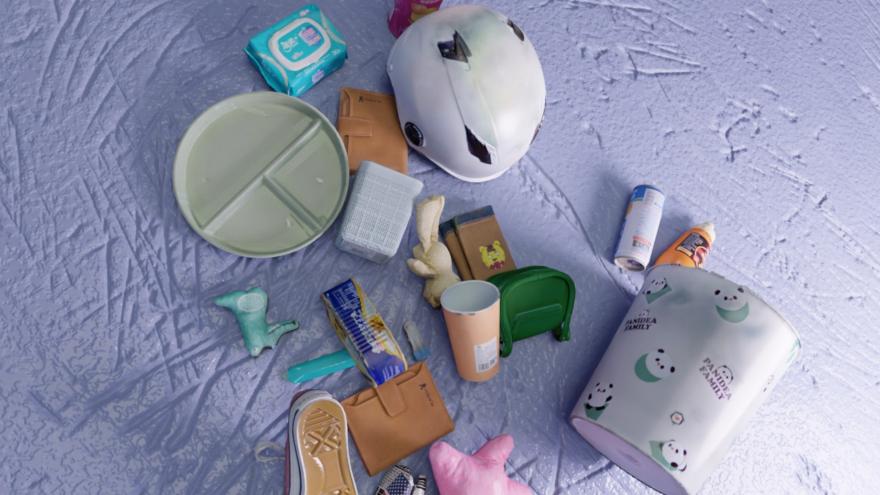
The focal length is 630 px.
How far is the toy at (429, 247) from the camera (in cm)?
87.1
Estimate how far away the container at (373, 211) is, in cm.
86.6
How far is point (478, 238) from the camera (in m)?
0.91
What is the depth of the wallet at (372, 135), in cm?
92.4
